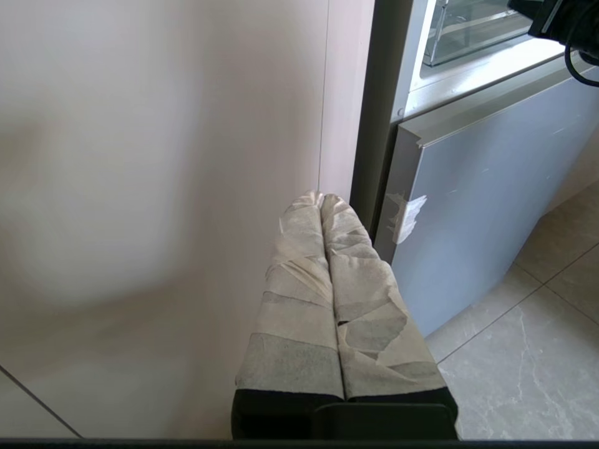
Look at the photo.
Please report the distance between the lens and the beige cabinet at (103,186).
It's 0.392 m away.
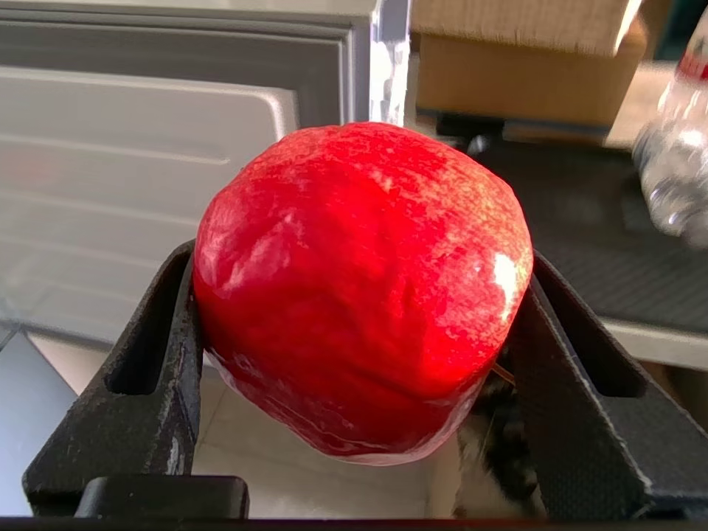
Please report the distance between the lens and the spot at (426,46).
It's 0.694 m away.
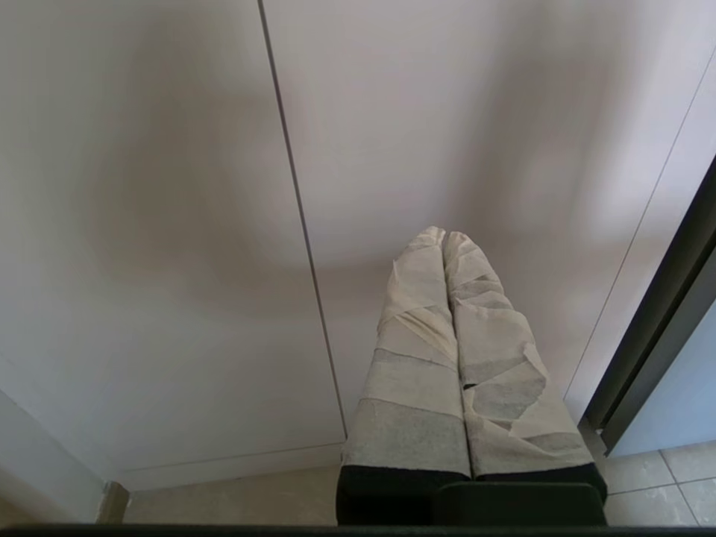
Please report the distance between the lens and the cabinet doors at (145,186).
It's 0.522 m away.
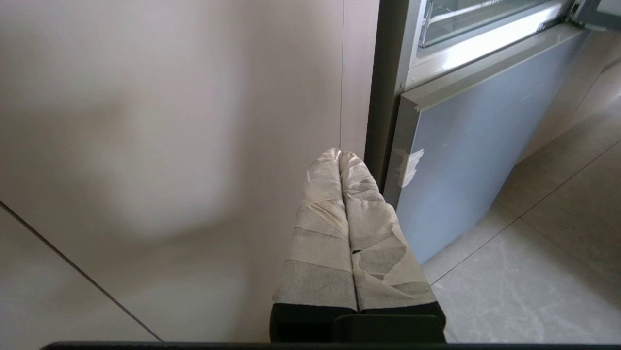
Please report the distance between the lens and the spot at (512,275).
It's 1.162 m away.
